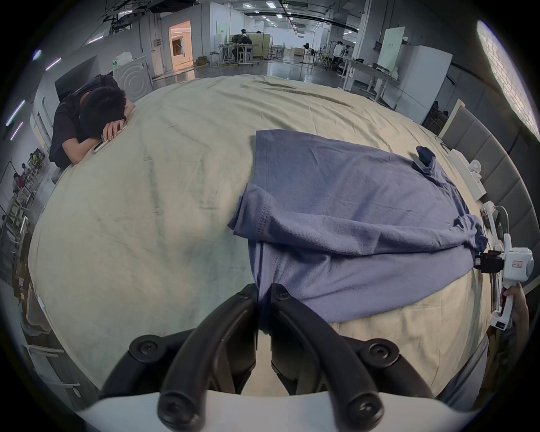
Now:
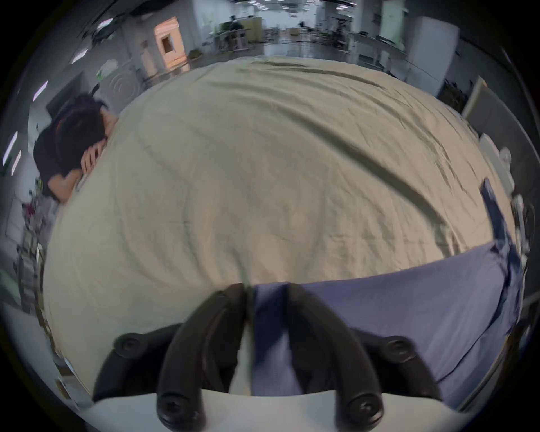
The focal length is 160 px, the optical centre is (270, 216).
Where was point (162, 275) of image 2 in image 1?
[182, 188]
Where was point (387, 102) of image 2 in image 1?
[349, 117]
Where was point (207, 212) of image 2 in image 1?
[217, 159]
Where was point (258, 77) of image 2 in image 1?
[256, 93]
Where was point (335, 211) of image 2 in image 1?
[288, 163]
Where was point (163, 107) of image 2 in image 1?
[181, 103]
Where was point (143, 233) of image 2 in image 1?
[170, 169]
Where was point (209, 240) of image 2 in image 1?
[217, 170]
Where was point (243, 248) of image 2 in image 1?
[236, 174]
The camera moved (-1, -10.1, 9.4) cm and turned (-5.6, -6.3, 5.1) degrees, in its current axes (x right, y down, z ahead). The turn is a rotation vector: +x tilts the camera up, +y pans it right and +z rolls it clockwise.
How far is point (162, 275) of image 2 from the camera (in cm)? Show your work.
In image 1: (182, 188)
Lens distortion: too large to triangulate
Depth by eye ≈ 11.3 cm
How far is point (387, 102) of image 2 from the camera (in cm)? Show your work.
In image 1: (349, 117)
Lens distortion: too large to triangulate
Depth by eye ≈ 22.1 cm
